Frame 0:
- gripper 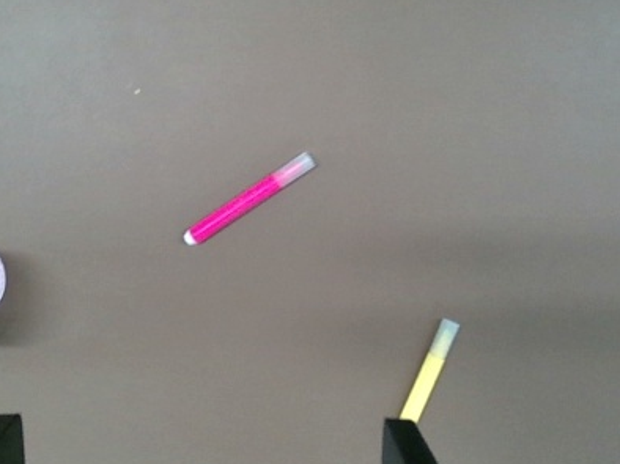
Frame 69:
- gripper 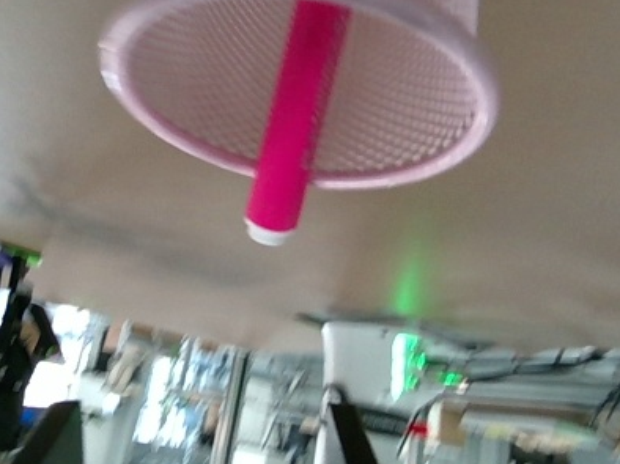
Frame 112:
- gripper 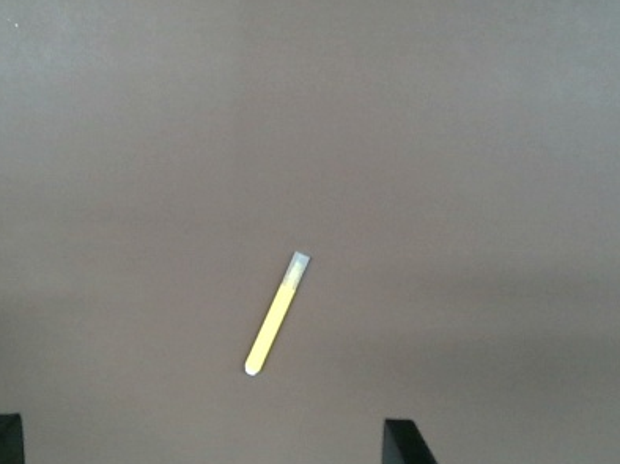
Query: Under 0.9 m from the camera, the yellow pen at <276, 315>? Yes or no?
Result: yes
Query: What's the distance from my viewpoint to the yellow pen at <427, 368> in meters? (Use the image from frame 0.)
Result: 0.575 m from the camera.
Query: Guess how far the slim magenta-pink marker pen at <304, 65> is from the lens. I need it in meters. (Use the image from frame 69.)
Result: Depth: 0.146 m.
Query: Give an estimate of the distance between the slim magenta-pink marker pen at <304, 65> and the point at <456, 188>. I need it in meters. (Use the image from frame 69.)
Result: Straight line: 0.265 m.
